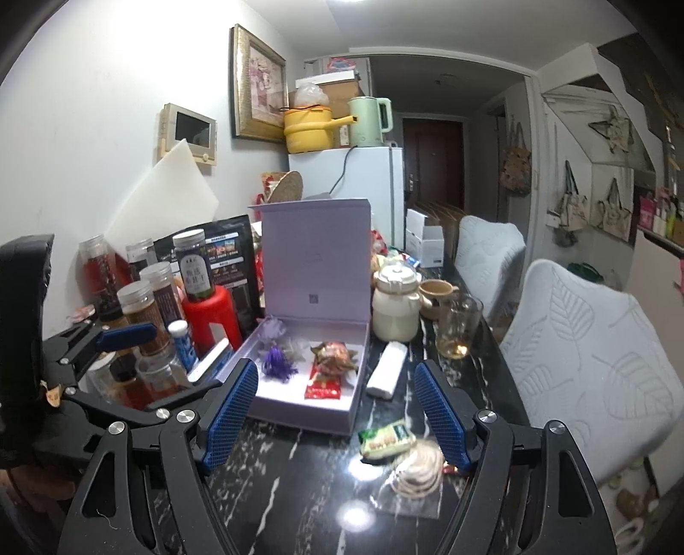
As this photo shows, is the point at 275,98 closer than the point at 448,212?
Yes

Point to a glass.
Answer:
[457,326]

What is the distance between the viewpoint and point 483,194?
2.889 m

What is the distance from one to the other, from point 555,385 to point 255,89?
1236mm

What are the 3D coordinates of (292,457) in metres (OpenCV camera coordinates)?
(-0.061, 0.225, 0.302)

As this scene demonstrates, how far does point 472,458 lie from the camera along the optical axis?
0.205ft

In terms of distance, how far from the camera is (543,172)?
1.293 m

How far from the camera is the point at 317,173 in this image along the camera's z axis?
1.070 m

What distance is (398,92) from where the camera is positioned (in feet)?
7.080

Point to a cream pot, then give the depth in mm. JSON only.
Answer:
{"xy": [395, 310], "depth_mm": 479}

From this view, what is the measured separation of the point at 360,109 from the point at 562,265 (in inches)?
73.46

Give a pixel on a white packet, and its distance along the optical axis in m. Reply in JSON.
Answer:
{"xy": [386, 368], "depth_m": 0.431}

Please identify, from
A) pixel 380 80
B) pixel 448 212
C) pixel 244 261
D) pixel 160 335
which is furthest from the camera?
pixel 380 80

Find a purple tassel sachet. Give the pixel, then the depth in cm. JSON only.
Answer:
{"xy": [278, 362], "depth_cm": 43.7}

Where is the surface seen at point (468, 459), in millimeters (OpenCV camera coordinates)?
(41, 53, 63)

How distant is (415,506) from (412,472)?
0.152 ft

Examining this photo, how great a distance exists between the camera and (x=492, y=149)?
2.444 meters

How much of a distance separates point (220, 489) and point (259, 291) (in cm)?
46.0

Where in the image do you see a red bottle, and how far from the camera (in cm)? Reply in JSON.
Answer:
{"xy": [211, 316], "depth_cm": 41.7}

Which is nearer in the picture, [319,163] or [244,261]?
[244,261]

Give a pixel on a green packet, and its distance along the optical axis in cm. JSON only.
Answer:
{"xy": [386, 437], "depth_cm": 31.0}

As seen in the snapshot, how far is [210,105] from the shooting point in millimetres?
602

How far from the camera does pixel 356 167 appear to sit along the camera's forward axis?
3.390 ft
